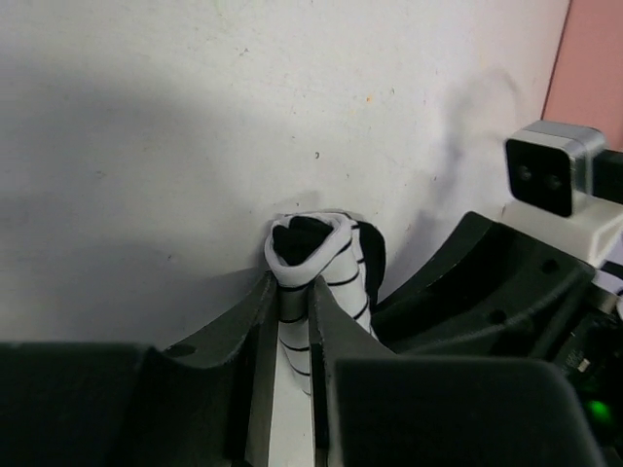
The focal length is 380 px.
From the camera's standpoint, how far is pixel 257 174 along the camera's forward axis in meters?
0.14

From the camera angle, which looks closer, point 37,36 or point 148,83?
point 37,36

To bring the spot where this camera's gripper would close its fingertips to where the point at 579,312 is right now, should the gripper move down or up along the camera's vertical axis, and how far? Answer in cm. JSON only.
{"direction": "down", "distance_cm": 1.9}

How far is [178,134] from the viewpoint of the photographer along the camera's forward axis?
0.12 meters

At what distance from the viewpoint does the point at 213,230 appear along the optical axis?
133 millimetres

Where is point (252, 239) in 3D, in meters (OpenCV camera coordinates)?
(-0.022, 0.001, 0.148)

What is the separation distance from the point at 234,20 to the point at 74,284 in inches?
3.66

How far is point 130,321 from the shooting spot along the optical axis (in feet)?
0.39

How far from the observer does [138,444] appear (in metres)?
0.04

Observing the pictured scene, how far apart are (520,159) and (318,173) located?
0.12 m

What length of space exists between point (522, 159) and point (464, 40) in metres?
0.10

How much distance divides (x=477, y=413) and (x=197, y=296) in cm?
11.7

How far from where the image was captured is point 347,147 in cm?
17.9

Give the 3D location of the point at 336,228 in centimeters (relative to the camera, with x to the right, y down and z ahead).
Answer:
(1.1, -0.3, 15.6)

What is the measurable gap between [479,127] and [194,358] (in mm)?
299

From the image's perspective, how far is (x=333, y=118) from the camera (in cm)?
16.7

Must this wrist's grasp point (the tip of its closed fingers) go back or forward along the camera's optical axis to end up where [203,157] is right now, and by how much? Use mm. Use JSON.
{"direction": "back", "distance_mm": 25}

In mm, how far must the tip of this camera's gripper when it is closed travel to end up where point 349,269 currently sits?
25

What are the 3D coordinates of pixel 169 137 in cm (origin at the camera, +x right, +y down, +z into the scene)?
(-4.2, -3.0, 11.4)

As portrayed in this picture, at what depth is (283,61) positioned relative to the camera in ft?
0.46

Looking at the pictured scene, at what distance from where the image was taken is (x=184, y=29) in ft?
0.36

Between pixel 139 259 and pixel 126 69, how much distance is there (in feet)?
0.18

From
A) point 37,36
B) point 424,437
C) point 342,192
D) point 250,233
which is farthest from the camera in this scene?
point 342,192

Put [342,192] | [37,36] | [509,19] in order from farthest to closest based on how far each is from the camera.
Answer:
[509,19], [342,192], [37,36]

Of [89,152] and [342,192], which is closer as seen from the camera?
[89,152]

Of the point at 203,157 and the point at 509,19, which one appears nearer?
the point at 203,157

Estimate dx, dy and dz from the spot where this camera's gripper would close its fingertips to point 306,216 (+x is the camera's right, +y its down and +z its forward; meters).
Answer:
(0.004, -0.026, 0.011)
